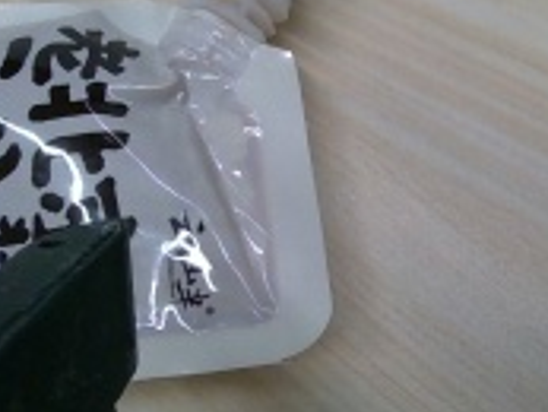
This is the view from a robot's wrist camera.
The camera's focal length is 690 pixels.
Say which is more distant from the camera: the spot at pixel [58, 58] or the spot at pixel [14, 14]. spot at pixel [14, 14]
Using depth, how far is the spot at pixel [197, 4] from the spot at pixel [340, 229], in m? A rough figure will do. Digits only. 0.06
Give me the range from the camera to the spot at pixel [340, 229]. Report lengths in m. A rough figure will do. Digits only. 0.14
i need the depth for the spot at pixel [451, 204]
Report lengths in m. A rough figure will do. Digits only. 0.13
